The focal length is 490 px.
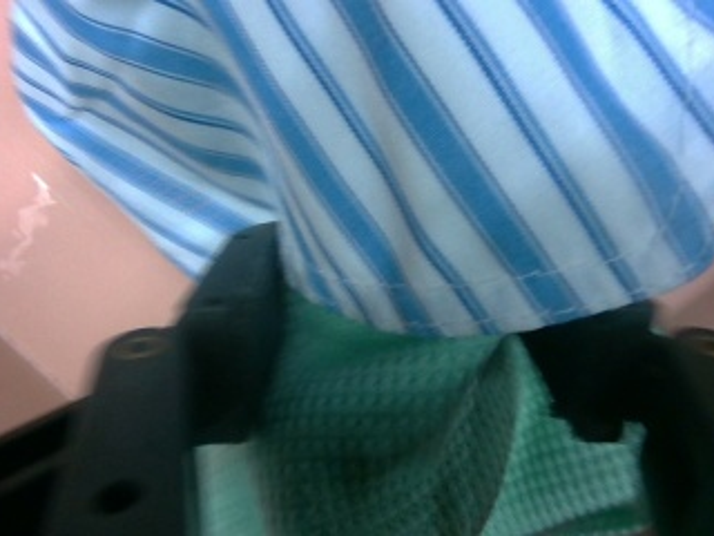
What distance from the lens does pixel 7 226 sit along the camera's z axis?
0.399 ft

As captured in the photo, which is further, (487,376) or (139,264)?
(139,264)

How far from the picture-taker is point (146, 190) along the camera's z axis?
0.10 meters

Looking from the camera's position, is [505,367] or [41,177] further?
[41,177]

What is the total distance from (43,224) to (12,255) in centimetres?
1.3

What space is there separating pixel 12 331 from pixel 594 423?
0.14 m

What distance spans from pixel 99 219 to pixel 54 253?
0.62 inches

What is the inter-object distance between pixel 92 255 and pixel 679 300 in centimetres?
14.2

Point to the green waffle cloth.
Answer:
(393, 447)

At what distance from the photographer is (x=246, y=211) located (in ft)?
0.31

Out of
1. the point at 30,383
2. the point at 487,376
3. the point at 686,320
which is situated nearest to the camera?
the point at 487,376

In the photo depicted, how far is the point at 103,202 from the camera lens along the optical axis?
0.387 ft

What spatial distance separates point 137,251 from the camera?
12.0cm

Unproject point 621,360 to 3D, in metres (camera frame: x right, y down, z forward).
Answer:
(0.041, 0.014, 0.075)

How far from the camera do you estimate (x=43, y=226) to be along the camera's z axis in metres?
0.12

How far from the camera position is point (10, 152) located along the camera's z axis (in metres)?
0.12

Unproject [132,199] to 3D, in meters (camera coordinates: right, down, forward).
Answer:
(-0.044, -0.013, 0.096)

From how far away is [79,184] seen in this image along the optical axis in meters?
0.12
